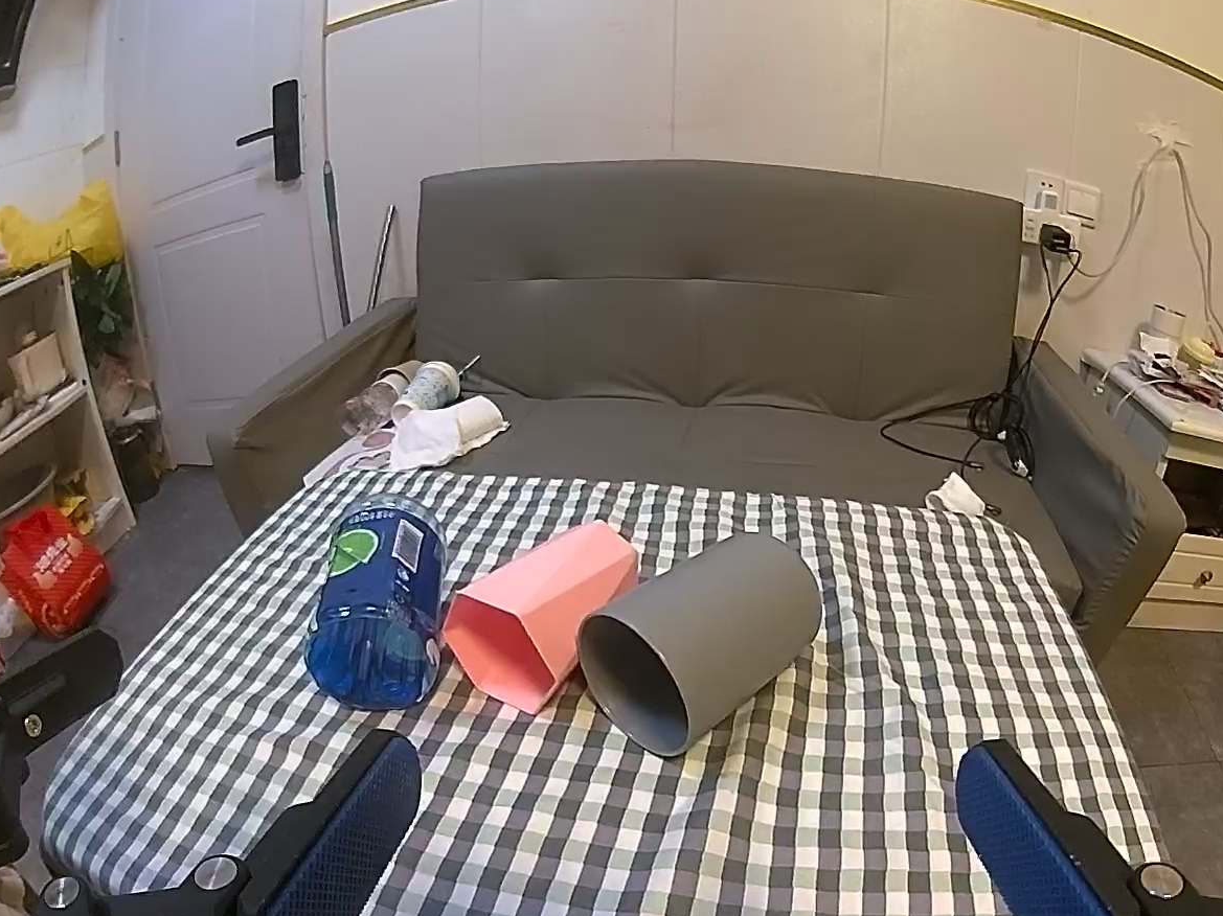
Input: Suppose the grey round cup at (698, 630) is pushed on its right side, camera view. Does it slide toward the blue printed cup at (427, 388)?
Output: yes
Input: Tap the grey round cup at (698, 630) on its side farthest from the blue printed cup at (427, 388). Does it scoot left or right as the camera sees it?
Output: left
Input: Pulled directly away from the camera, would the blue printed cup at (427, 388) lead the way ahead of the pink faceted cup at (541, 614)?
Output: yes
Input: Of the statements the pink faceted cup at (541, 614) is nearer or the blue printed cup at (427, 388) is nearer, regarding closeness to the lens, which one holds?
Output: the pink faceted cup is nearer
Input: With y measured upward from the image's bottom edge, which of the pink faceted cup at (541, 614) or the blue printed cup at (427, 388) comes first when sorting by y descending?
Output: the blue printed cup
